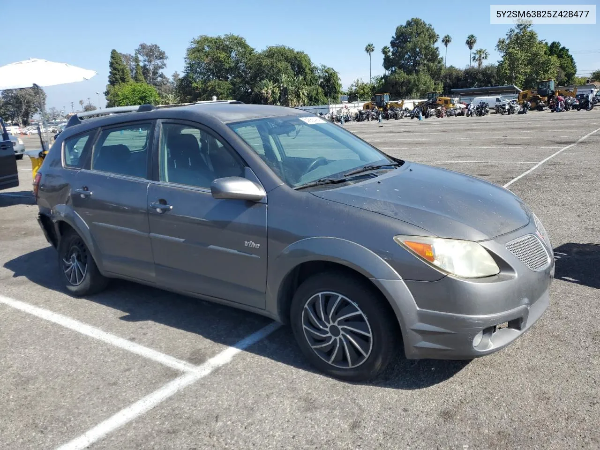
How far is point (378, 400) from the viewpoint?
290cm

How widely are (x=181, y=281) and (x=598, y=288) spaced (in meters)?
3.49

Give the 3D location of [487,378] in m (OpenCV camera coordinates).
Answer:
(1.14, 0.94, 3.06)

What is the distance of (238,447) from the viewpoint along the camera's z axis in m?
2.57

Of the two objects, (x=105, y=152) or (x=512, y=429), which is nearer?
(x=512, y=429)

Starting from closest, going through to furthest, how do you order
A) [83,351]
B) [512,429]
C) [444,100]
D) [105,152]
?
[512,429], [83,351], [105,152], [444,100]

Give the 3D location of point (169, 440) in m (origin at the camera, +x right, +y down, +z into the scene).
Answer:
(-0.69, 1.14, 2.65)

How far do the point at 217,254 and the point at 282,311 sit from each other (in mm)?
605

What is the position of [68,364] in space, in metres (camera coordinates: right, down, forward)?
(-1.62, 0.98, 3.51)

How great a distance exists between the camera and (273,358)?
11.3 feet

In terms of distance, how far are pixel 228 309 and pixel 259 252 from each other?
1.24 metres

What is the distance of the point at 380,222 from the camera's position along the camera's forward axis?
286 cm

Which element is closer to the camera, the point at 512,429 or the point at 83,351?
the point at 512,429

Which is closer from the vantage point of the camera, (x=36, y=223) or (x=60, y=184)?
(x=60, y=184)

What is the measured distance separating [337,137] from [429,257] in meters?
1.90

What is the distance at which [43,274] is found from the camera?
5.60 metres

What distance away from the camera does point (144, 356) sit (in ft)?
11.7

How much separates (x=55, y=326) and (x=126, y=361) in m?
1.03

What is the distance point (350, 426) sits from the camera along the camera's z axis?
8.80ft

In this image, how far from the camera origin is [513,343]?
345 centimetres

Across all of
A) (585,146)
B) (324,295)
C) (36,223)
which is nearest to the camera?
(324,295)

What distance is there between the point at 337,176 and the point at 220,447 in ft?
6.23

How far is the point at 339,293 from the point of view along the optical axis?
297cm
